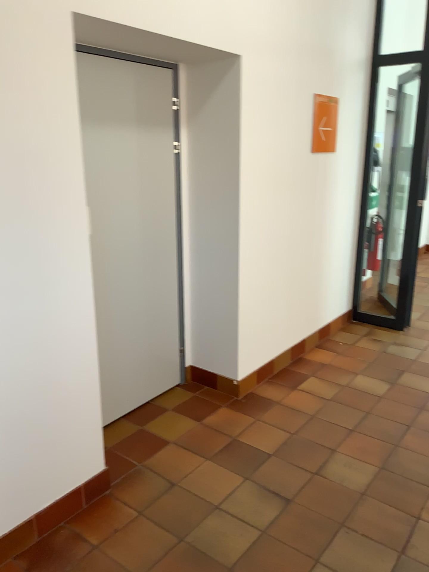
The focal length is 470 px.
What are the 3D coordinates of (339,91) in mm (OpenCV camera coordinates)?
(1026, -1531, 3859)

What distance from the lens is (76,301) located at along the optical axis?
79.8 inches

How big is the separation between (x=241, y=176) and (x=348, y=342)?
6.42ft

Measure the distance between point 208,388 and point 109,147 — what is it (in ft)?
5.59

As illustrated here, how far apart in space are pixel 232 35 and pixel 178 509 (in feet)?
8.01

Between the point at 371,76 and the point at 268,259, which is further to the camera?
the point at 371,76

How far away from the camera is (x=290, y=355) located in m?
3.77

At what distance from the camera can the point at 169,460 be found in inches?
99.0

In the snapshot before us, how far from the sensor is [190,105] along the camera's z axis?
2869mm

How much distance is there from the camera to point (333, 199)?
13.4 feet

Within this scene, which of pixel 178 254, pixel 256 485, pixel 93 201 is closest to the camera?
pixel 256 485

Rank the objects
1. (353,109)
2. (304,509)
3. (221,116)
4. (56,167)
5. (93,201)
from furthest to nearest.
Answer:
1. (353,109)
2. (221,116)
3. (93,201)
4. (304,509)
5. (56,167)

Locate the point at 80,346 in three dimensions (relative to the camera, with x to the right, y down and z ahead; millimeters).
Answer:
(-589, 295, 2096)

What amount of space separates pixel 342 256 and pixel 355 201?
53 cm

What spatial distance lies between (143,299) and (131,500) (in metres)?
1.19

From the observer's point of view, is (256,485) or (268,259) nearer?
(256,485)

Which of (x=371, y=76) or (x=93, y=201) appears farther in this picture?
(x=371, y=76)

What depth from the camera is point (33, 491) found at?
2010 mm

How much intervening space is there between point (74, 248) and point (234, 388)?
1.69 metres

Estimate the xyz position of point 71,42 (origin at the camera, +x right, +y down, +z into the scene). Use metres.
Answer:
(-0.54, -0.91, 1.81)

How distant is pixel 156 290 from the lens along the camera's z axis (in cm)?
307

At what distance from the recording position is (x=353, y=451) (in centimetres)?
258

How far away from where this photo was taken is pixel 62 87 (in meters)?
1.82
